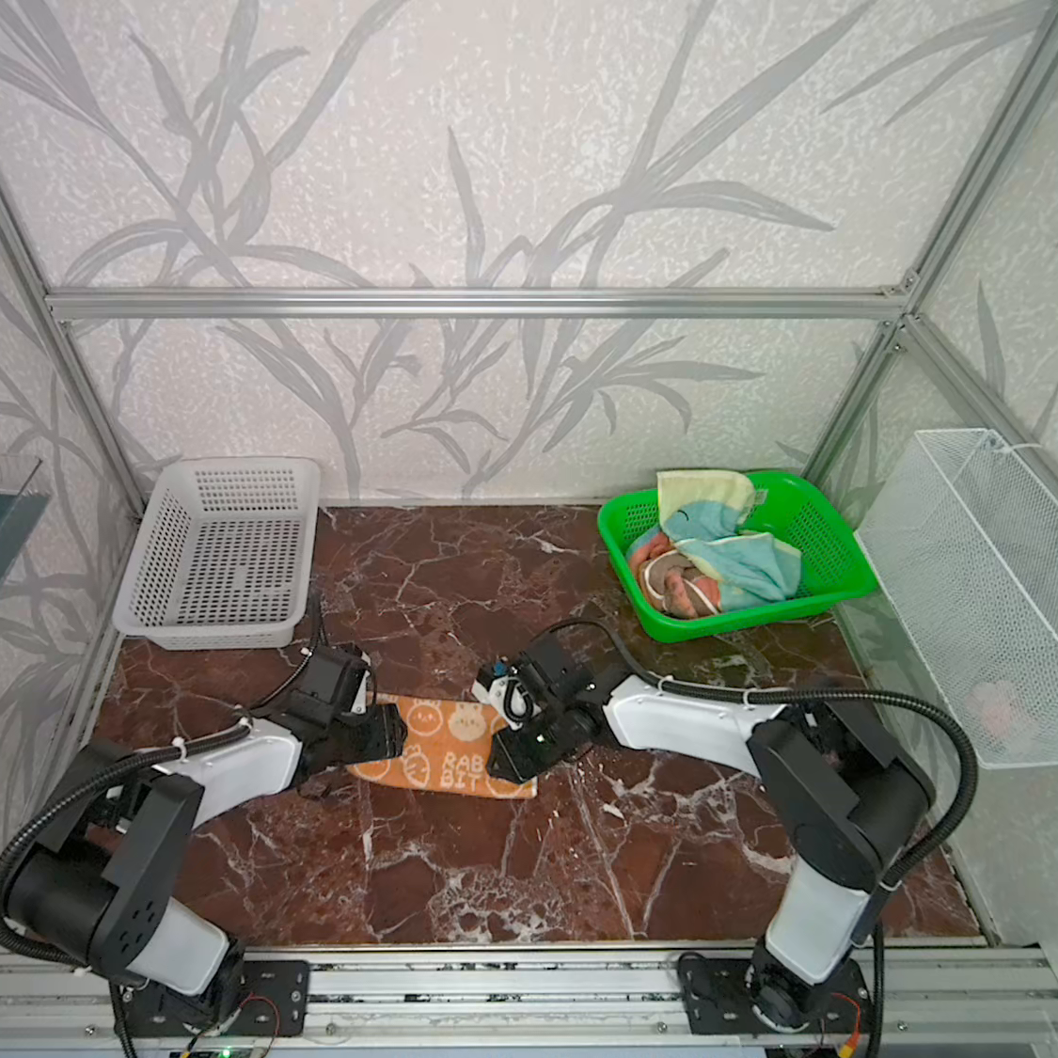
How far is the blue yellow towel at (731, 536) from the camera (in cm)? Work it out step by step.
Opposite edges: (684, 470), (778, 603)
Actual size ≈ 25.6 cm
Size in pixels = √((778 - 684)² + (603 - 470)²) = 163 px
Focal length ≈ 690 px
Depth = focal length × actual size / size in pixels = 690 × 25.6 / 163 = 108.4 cm
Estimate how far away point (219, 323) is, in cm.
100.7
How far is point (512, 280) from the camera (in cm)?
97.1
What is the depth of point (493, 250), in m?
0.934
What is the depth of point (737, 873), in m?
0.844
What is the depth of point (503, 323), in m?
1.022
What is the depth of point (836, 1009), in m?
0.745
